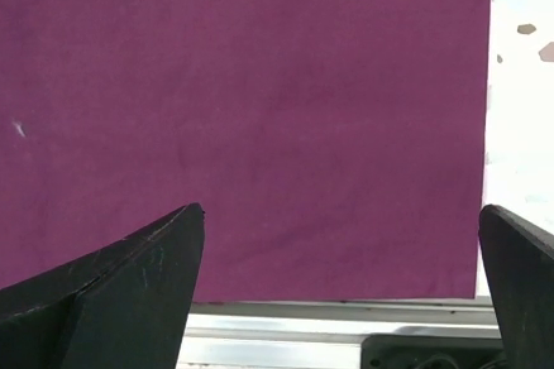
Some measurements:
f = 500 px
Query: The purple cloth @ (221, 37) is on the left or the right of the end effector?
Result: left
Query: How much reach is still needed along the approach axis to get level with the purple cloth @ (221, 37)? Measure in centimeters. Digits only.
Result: 14.8
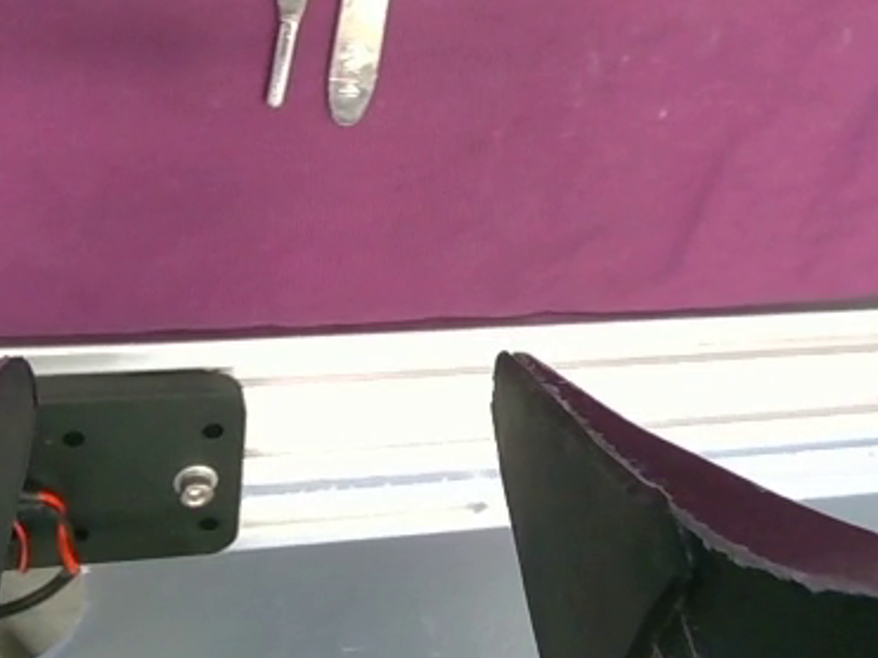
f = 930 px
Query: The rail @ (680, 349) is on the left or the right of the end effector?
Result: right
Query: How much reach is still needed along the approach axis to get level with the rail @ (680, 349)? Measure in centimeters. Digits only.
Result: 8.7
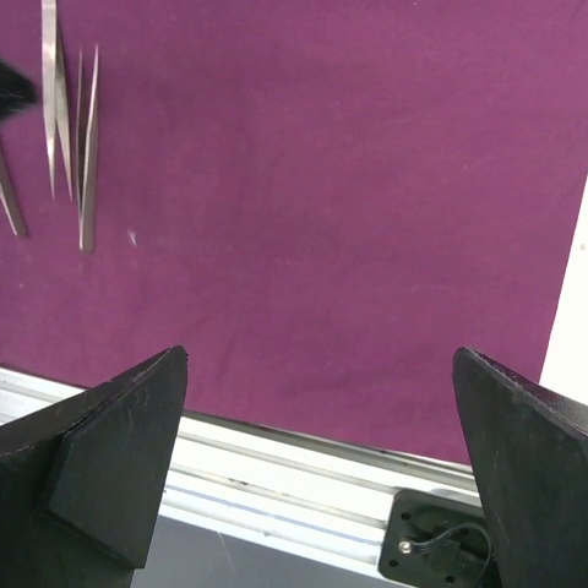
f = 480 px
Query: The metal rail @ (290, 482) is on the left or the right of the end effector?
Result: left
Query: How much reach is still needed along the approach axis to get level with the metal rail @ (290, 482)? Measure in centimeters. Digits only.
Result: 4.2
